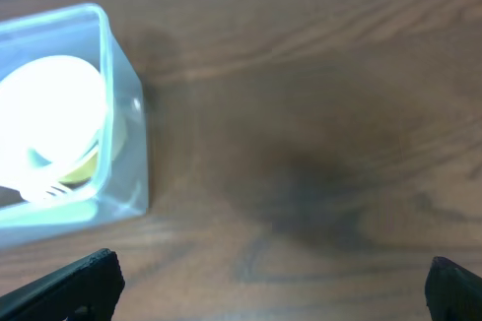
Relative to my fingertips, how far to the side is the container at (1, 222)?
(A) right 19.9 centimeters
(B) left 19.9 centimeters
B
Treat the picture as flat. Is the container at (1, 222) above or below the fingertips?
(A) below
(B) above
B
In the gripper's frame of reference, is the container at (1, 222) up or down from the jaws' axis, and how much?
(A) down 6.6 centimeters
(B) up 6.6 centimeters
A
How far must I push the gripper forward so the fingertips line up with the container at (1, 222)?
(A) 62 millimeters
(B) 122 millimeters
B
